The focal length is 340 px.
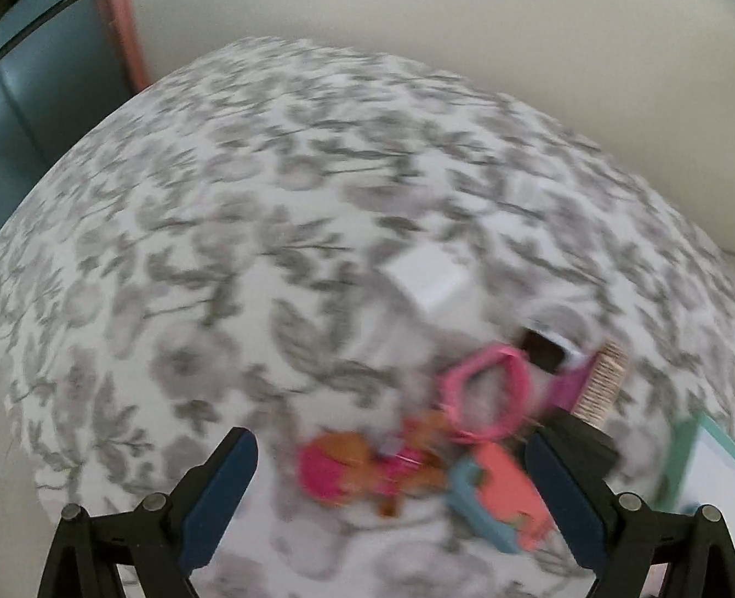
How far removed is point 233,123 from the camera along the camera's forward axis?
13.79 inches

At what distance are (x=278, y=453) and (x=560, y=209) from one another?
0.314 meters

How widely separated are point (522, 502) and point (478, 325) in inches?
4.74

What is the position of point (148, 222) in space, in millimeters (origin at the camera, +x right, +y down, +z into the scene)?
(-215, -80, 274)

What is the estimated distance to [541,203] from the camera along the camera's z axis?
11.04 inches

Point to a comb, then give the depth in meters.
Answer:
(599, 385), 0.184 meters

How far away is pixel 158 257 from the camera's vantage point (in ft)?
0.828

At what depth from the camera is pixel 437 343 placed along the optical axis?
0.216m

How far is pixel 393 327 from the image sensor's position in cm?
22.1

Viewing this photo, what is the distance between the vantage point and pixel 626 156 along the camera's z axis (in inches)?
13.55

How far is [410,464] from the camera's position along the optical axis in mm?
160

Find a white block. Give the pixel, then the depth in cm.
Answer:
(429,278), 20.9 cm

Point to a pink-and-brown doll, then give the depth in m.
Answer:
[347, 468], 0.149 m

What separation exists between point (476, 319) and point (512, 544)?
5.87 inches

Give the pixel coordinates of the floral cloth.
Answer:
(199, 268)

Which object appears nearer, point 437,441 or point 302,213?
point 437,441

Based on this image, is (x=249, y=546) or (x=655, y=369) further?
(x=655, y=369)

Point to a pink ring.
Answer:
(482, 394)

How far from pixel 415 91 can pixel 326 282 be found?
0.309 metres

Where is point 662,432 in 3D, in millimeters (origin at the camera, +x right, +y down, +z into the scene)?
(237, 100, 176)

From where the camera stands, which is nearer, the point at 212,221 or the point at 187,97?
the point at 212,221

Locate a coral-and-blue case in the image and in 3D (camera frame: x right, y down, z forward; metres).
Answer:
(501, 501), at (0.073, 0.110, 0.150)

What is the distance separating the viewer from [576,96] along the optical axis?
13.44 inches
